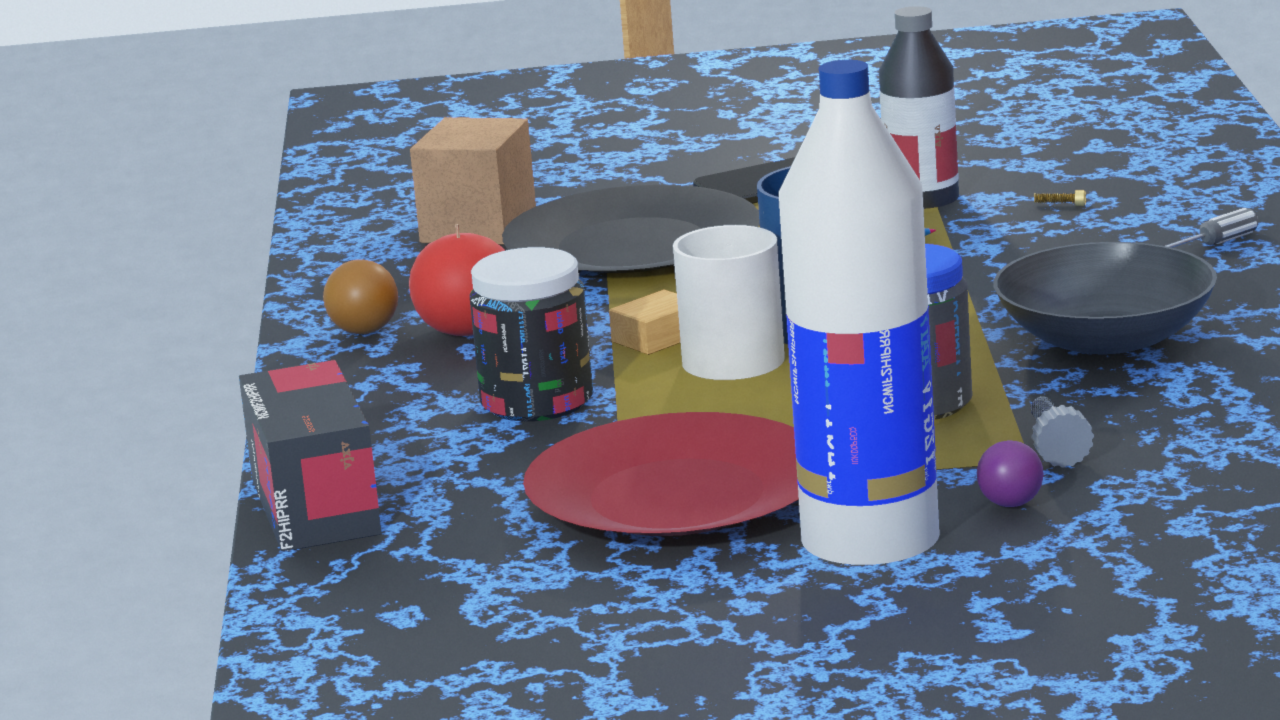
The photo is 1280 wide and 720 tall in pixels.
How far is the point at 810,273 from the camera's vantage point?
2.05 m

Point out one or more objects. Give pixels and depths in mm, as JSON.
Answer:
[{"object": "plate", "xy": [668, 473], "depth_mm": 2259}, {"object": "jar", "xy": [530, 334], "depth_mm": 2348}]

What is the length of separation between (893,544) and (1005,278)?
40.8 centimetres

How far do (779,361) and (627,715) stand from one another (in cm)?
54.5

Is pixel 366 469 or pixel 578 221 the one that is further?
pixel 578 221

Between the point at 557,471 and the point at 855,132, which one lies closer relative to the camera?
the point at 855,132

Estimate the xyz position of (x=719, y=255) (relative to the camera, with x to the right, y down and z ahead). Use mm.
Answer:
(58, -76, 2462)

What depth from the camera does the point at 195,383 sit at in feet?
16.62

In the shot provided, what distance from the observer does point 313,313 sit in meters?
2.62

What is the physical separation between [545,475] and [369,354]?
0.33m

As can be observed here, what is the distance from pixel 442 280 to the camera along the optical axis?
250.7cm

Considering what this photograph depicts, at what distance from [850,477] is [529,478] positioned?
0.24 metres

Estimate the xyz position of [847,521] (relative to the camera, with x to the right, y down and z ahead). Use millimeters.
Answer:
(129, 101, 2103)

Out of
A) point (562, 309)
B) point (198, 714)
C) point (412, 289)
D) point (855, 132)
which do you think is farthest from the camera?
point (198, 714)

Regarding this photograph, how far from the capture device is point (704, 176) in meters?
2.84

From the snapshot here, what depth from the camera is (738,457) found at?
2.27m

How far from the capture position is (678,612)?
6.783 ft

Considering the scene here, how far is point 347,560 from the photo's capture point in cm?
217.9
